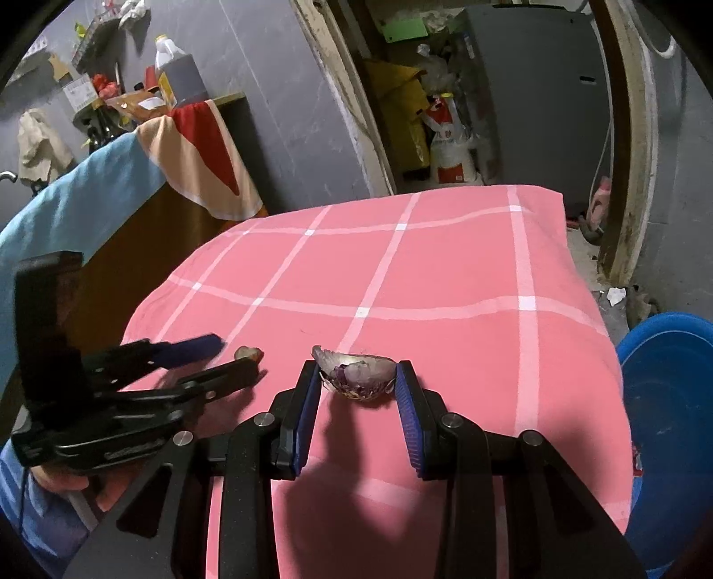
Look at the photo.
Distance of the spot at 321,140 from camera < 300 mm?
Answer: No
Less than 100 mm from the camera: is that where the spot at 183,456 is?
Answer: Yes
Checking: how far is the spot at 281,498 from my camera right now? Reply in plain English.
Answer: About 101 mm from the camera.
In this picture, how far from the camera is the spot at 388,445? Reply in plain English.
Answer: Roughly 109 mm.
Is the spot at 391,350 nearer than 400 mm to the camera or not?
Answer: Yes
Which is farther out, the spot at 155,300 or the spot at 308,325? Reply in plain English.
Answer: the spot at 155,300
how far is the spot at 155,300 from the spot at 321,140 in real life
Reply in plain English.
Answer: 489 mm
